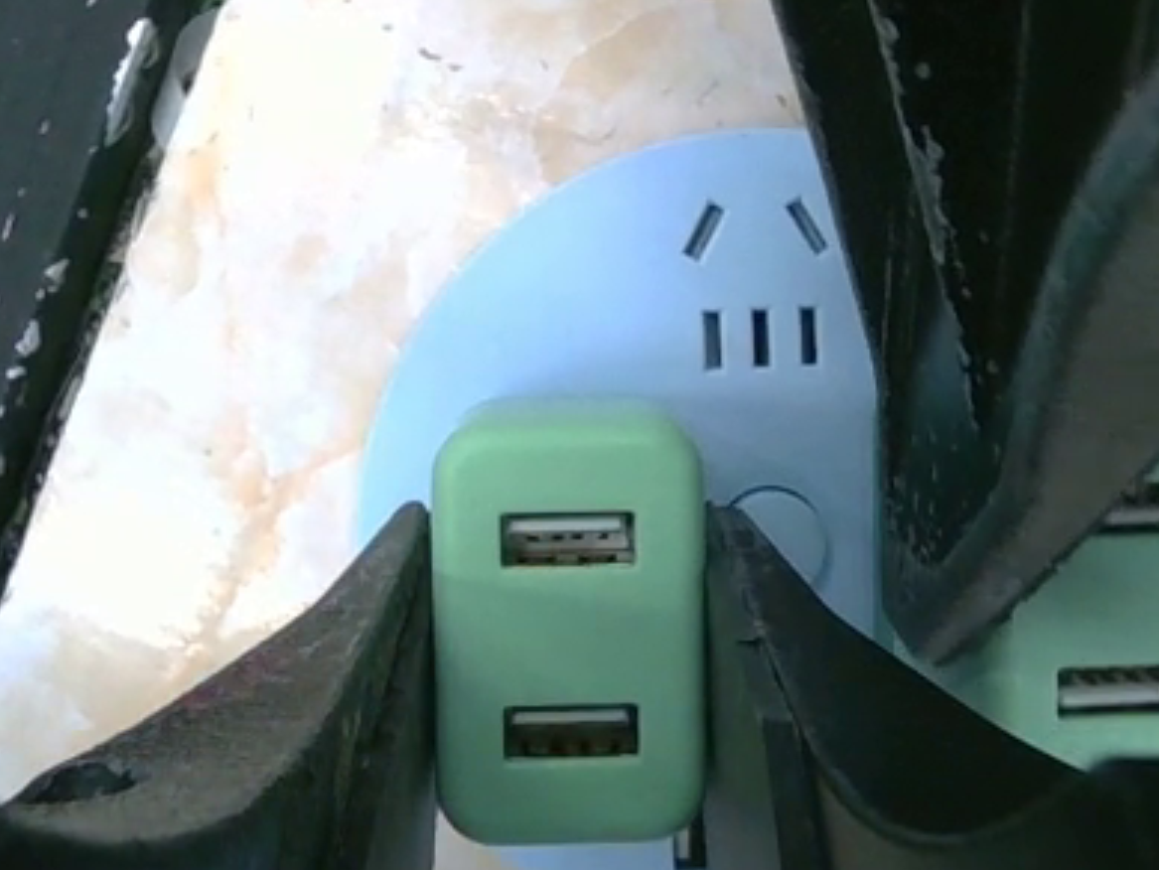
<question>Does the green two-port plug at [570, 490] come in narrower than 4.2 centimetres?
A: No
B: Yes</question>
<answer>B: Yes</answer>
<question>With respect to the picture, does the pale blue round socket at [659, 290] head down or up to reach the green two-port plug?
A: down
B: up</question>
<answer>A: down</answer>
